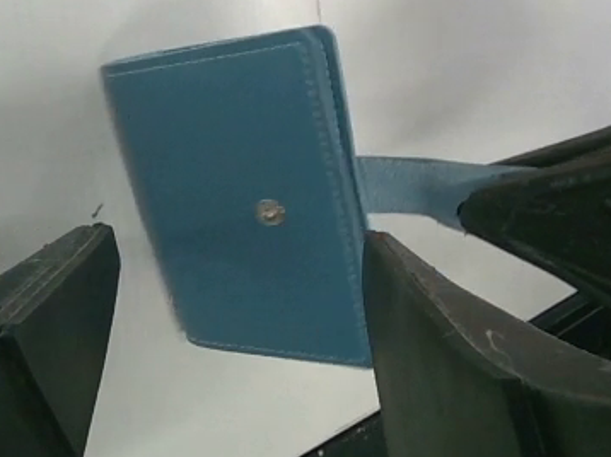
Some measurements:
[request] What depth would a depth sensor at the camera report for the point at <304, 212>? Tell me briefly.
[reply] About 19.1cm.
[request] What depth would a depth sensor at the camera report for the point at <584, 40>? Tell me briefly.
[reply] About 40.5cm.
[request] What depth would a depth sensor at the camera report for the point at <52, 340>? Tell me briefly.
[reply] About 10.3cm.
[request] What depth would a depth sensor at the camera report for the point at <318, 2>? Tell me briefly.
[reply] About 26.4cm.
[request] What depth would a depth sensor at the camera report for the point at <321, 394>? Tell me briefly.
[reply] About 30.8cm.
